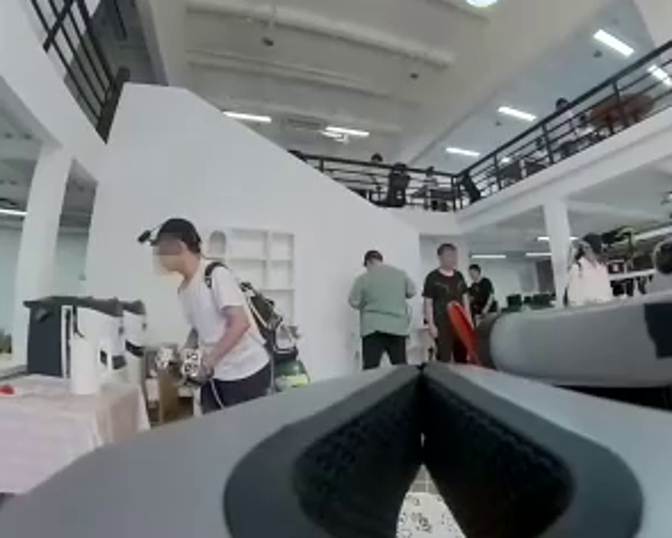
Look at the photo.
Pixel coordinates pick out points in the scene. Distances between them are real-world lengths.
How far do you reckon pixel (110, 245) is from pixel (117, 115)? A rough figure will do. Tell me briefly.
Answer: As the crow flies, pixel (110, 245) to pixel (117, 115) is 1.6 m.
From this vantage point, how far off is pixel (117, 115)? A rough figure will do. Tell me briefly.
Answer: The distance between the lens and pixel (117, 115) is 3.8 m.
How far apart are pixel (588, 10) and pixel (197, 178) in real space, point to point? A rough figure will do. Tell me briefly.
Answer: The Euclidean distance from pixel (588, 10) to pixel (197, 178) measures 6.1 m.
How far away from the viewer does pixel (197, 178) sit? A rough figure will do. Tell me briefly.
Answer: The depth of pixel (197, 178) is 3.9 m.
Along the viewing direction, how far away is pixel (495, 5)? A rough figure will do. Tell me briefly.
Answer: The distance from the camera to pixel (495, 5) is 4.5 m.
